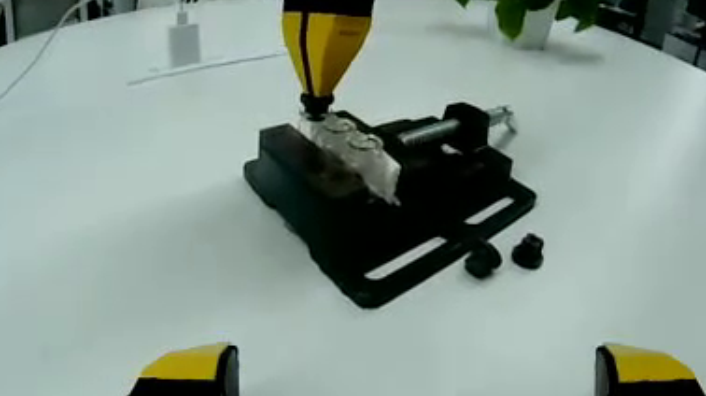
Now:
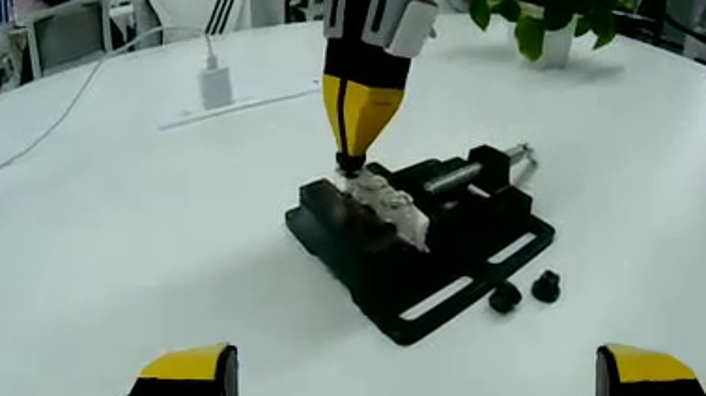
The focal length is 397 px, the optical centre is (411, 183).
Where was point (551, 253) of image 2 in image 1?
[533, 218]
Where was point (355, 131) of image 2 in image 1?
[320, 69]
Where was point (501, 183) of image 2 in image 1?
[479, 143]
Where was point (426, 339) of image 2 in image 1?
[396, 301]
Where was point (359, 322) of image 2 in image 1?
[320, 282]
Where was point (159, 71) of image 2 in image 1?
[129, 29]
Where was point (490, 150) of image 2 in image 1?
[468, 107]
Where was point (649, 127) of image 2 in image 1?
[628, 110]
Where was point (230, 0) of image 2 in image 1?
out of view
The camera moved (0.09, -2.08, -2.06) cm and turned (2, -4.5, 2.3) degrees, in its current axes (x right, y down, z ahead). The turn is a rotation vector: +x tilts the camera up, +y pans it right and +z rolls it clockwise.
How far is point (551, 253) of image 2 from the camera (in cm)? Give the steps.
Match in image 1: (533, 218)
Lens distortion: too large to triangulate
Depth by eye ≈ 26.8 cm
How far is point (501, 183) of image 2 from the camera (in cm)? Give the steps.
Match in image 1: (479, 143)
Lens distortion: small
Without the rotation = (479, 143) rotated by (-2, 4.5, -2.3) degrees = (510, 153)
Parallax in y = 153 − 183 = -30 px
Pixels from centre = 153 − 183 = -30 px
Depth = (focal length × move down − pixels from centre × move ahead) ÷ parallax = (397 × (-2.08) − (-30) × (-2.06)) ÷ (-30) = (-825.76 − 61.8) ÷ (-30) = -887.56 ÷ (-30) = 29.6 cm
